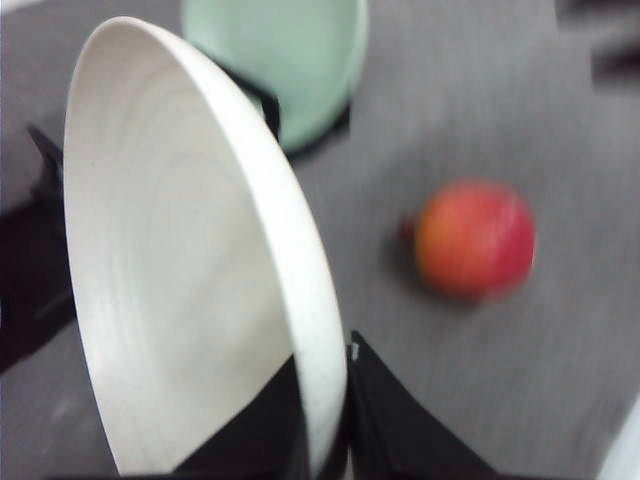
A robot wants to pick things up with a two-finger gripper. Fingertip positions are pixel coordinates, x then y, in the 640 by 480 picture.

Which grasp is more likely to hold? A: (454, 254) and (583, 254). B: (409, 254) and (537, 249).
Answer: B

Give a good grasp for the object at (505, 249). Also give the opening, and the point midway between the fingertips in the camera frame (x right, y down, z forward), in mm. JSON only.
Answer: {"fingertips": [[407, 245], [537, 252]], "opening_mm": 90, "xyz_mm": [98, 7, 319]}

